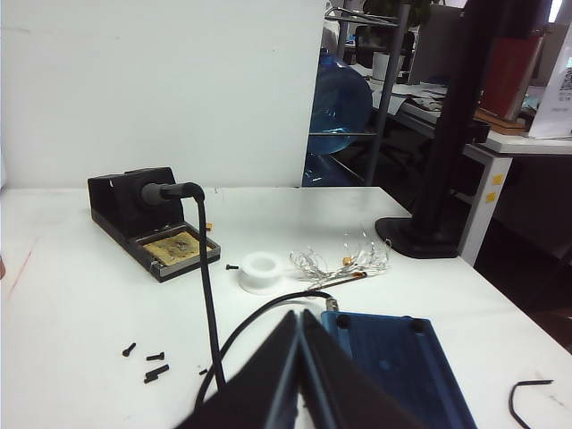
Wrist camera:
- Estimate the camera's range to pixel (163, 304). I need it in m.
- 0.364 meters
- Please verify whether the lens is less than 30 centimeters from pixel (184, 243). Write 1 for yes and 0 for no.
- 0
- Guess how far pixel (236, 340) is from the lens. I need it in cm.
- 33.6 centimeters
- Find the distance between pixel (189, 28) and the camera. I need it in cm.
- 54.5 centimeters
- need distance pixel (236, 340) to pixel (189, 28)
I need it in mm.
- 419 millimeters
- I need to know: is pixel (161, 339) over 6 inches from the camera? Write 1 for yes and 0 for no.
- 1
